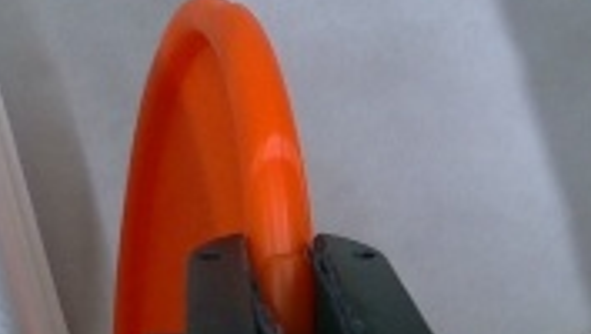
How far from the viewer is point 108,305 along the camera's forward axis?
0.874 feet

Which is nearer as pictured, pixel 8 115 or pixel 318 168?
pixel 8 115

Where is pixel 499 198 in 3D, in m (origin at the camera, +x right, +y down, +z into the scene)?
(0.083, 0.014, 0.310)

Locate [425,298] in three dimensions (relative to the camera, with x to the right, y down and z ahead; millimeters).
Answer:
(52, 54, 298)

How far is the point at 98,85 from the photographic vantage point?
0.897 ft

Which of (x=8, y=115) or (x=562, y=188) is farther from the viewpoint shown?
(x=562, y=188)

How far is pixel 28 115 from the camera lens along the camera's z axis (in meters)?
0.27

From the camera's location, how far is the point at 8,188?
0.26 meters

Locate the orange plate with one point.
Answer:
(222, 158)

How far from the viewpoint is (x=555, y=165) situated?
12.51 inches

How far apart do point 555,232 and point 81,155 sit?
197mm

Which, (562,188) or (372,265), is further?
(562,188)

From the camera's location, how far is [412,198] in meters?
0.30

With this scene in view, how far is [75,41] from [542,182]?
0.649 ft

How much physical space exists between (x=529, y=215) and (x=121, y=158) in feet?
0.55

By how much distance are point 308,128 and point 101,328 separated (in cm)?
11.2

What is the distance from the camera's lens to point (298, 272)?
0.356 feet

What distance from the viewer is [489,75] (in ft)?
1.03
